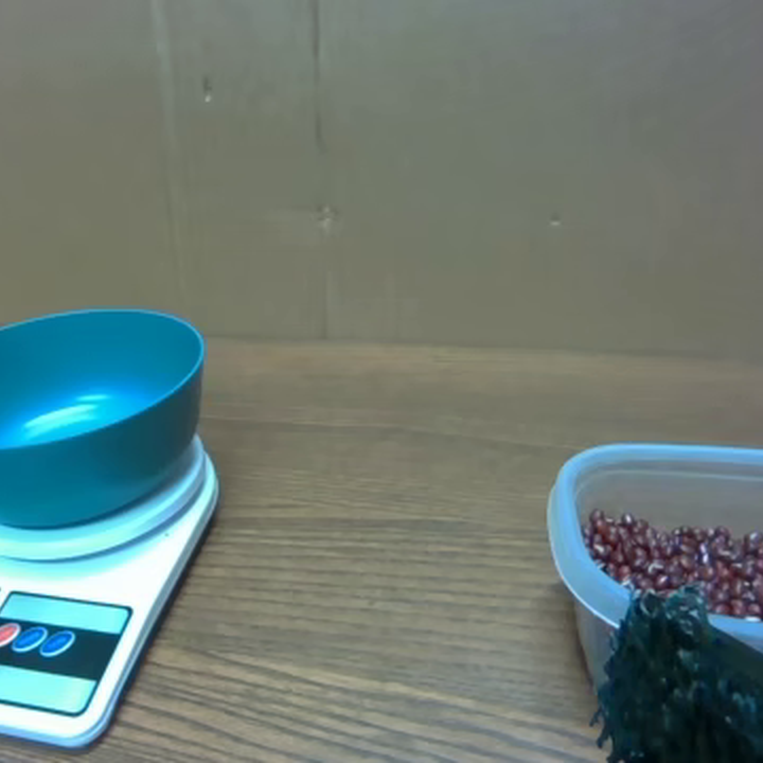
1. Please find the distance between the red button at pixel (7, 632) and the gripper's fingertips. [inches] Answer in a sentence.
From the end effector fingertips to the red button at pixel (7, 632) it is 10.7 in.
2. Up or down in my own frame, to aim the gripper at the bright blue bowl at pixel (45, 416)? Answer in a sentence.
For pointing at the bright blue bowl at pixel (45, 416), the required vertical shift in the tool frame is down.
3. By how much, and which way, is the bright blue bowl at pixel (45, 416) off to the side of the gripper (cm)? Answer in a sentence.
The sideways correction needed to align the end effector with the bright blue bowl at pixel (45, 416) is 16.0 cm to the left.
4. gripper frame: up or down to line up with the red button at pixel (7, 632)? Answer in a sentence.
In the gripper frame, the vertical direction toward the red button at pixel (7, 632) is down.
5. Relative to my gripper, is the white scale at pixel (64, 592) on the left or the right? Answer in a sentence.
Relative to my fingers, the white scale at pixel (64, 592) is on my left.
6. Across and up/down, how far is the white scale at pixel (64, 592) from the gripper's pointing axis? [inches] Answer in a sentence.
To center the white scale at pixel (64, 592) on the tool axis, the gripper moves 4.3 in to the left and 6.5 in down.
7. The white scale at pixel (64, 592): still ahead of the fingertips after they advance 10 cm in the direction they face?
yes
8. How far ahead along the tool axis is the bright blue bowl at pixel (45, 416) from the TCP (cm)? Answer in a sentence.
The gripper's remaining advance to be level with the bright blue bowl at pixel (45, 416) is 32.5 cm.
